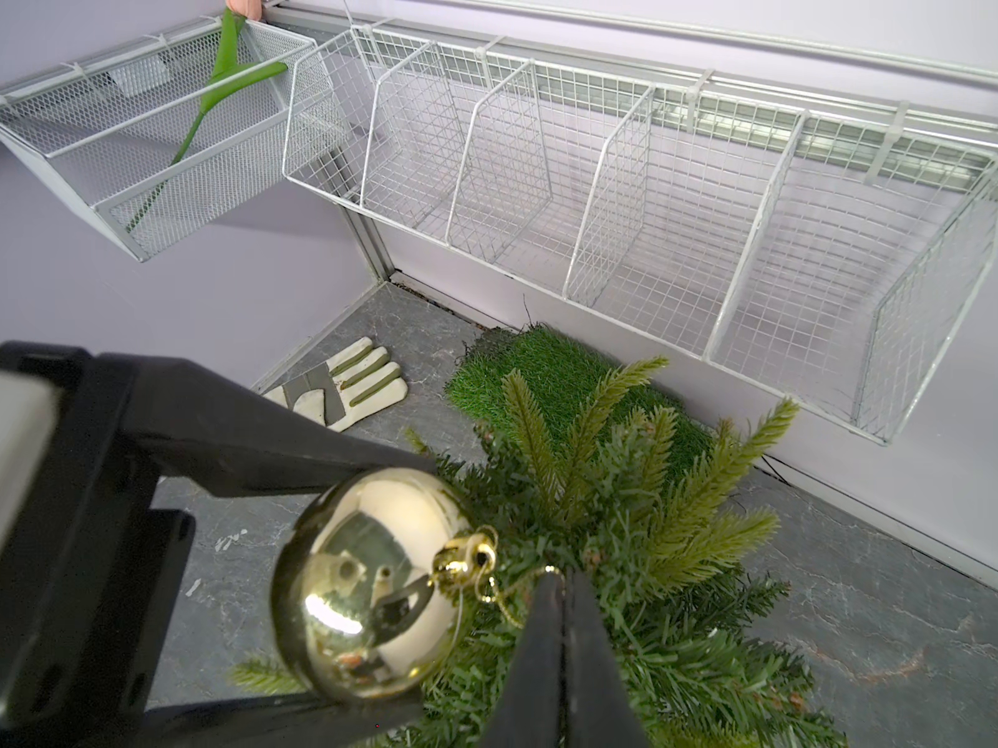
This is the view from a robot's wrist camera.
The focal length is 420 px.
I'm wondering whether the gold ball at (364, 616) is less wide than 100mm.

yes

